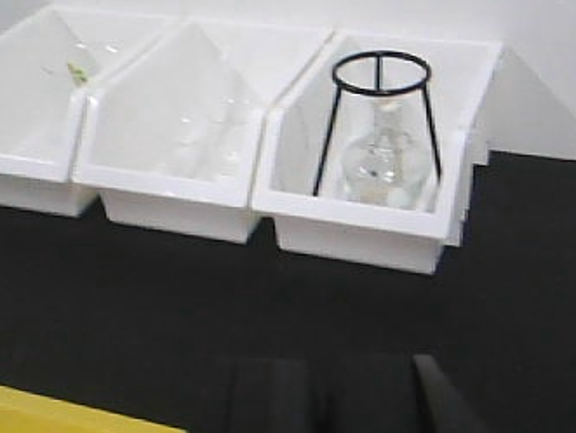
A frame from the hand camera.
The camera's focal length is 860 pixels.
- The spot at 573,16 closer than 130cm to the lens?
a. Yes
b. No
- a.
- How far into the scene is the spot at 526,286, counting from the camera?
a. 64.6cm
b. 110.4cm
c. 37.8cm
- a.
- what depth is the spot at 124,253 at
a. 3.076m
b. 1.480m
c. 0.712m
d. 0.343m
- c.
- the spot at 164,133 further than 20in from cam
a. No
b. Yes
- b.
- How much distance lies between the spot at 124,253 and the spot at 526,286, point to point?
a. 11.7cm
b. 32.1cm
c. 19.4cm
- b.
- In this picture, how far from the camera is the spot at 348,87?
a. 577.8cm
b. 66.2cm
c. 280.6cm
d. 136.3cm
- b.
